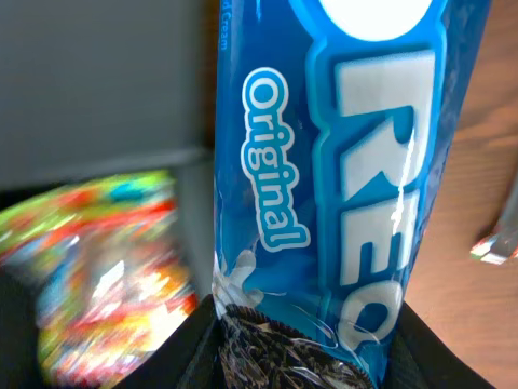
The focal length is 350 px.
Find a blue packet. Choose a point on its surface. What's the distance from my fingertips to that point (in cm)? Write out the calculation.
Where the fingertips would meet: at (294, 321), depth: about 9.5 cm
Blue packet: at (345, 71), depth: about 5.7 cm
Ahead = object depth - fingertip depth = 5.7 - 9.5 = -3.8 cm
Right of the fingertips: about 0.8 cm
Down from the fingertips: about -5.4 cm
Straight-line distance = sqrt(ahead^2 + right^2 + down^2) = sqrt((-3.8)^2 + 0.8^2 + (-5.4)^2) = 6.7 cm
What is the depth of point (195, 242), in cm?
26.9
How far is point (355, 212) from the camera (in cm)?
6.1
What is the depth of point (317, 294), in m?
0.06
